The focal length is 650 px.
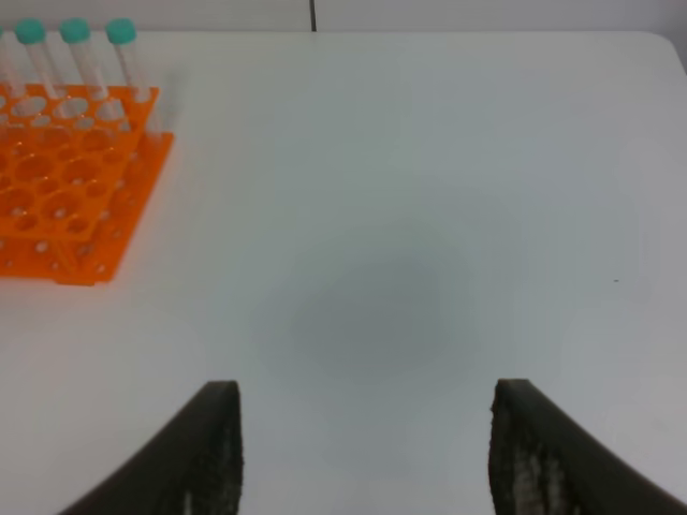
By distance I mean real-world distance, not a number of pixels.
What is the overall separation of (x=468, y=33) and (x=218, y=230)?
36.0 centimetres

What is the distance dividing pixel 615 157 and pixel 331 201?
0.240 metres

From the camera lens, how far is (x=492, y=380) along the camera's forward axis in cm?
41.0

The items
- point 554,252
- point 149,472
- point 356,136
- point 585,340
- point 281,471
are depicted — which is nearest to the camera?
point 149,472

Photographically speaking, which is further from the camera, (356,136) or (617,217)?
(356,136)

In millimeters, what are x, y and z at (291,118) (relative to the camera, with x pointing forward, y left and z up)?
(598, 50, 128)

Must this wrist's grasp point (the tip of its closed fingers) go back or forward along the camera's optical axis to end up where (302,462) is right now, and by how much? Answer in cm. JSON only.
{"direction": "forward", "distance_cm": 25.8}

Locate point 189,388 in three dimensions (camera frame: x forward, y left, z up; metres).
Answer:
(0.413, 0.099, -0.082)

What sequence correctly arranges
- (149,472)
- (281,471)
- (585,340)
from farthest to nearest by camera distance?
(585,340), (281,471), (149,472)

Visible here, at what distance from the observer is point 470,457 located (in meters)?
0.376

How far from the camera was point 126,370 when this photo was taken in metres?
0.424

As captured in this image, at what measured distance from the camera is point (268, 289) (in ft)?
1.527

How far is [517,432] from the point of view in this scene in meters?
0.103

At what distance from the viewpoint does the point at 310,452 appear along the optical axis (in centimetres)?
38.2

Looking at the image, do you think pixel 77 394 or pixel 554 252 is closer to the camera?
pixel 77 394

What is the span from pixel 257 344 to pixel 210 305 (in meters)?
0.049

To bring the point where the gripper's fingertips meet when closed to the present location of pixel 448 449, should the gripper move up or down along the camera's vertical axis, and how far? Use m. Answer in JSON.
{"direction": "down", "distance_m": 0.080}

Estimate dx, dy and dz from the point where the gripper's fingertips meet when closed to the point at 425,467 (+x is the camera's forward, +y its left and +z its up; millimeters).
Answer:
(253, -43, -89)

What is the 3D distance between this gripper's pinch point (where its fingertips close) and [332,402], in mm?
289

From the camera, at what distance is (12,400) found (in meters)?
0.412

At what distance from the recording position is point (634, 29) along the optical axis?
2.241 ft

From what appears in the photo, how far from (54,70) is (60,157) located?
0.285 ft

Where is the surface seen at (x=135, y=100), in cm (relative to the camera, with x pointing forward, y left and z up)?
(52.9, 16.9, 12.7)

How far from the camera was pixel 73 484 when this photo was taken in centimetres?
37.5

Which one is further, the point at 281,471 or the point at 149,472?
the point at 281,471

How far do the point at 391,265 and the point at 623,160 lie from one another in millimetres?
225

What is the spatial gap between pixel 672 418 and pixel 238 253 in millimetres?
306
